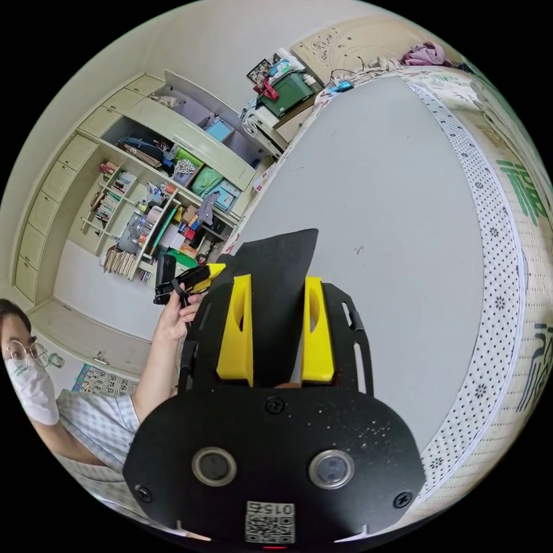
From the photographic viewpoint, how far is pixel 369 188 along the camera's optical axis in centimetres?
17.4

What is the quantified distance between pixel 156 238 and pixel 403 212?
2.171 meters

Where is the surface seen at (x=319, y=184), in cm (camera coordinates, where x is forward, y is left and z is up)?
(25.7, -7.9, 16.9)

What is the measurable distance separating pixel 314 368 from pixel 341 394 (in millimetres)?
16

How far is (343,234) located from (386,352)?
136 mm

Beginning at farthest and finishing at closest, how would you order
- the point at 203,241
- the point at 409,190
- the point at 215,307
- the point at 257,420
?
the point at 203,241
the point at 409,190
the point at 215,307
the point at 257,420

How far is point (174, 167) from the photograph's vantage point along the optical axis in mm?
1529

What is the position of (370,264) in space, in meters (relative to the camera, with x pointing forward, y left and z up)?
(0.141, -0.092, 0.014)

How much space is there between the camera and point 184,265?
74.30 inches

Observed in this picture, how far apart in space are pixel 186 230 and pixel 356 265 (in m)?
2.350

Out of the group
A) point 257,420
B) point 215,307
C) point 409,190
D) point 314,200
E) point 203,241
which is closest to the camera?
point 257,420

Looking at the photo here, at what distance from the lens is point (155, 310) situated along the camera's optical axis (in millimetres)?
2034

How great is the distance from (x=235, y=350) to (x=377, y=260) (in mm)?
144

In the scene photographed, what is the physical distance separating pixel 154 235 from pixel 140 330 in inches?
58.58

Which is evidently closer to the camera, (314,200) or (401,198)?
(401,198)

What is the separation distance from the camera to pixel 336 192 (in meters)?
0.216

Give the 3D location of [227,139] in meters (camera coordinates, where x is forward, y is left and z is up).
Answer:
(1.813, 0.708, 2.069)

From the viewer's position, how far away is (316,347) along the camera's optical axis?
0.068 meters

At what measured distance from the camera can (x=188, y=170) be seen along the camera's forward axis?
1.590 m

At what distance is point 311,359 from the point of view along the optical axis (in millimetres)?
64

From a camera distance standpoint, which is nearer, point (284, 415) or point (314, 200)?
point (284, 415)

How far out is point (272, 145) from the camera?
1.452 m

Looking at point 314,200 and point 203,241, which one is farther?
point 203,241
